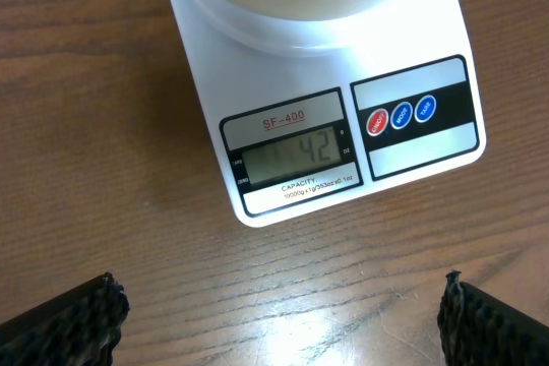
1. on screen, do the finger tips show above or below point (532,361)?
above
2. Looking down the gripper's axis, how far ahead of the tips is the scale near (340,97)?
10.8 cm
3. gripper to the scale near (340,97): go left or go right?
right
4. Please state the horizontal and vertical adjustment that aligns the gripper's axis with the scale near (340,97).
right: 3.0 cm / up: 3.6 cm
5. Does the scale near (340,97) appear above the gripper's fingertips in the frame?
yes
